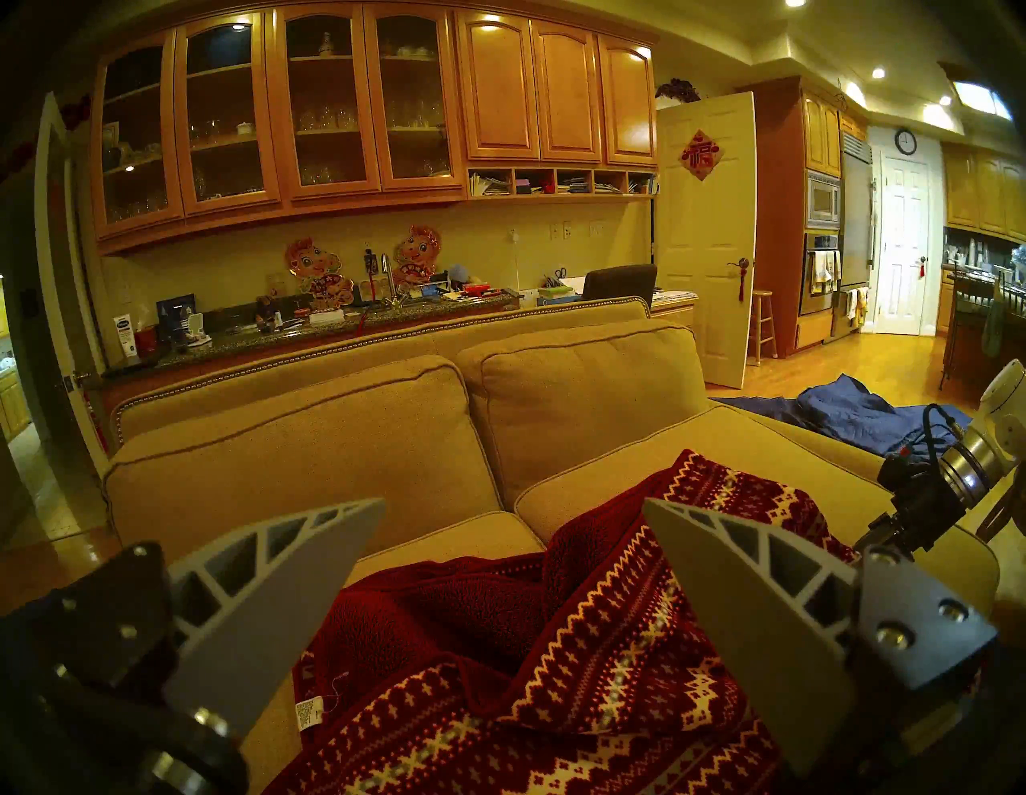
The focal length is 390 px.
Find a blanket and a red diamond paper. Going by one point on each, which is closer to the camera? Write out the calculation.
Blanket: pixel (561, 669), depth ≈ 30.0 cm
Red diamond paper: pixel (703, 153), depth ≈ 237.9 cm
Depths: 30.0 < 237.9
Closer: blanket
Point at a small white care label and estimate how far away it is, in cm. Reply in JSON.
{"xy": [308, 710], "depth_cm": 31.5}
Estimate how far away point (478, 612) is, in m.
0.39
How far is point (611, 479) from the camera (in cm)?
67.0
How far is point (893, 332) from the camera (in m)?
3.67
